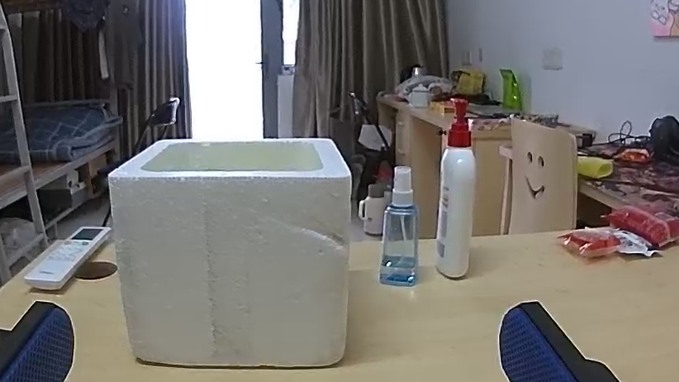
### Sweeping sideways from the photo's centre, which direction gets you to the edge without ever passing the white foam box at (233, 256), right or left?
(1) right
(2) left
1

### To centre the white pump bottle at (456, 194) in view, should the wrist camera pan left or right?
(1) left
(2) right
2

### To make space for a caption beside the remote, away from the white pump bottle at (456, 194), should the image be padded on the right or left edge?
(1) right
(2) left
2

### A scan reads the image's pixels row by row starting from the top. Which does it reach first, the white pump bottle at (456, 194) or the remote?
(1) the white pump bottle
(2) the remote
1

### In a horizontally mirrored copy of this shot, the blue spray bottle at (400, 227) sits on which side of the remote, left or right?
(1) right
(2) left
2

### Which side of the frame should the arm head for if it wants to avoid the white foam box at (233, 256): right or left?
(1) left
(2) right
2

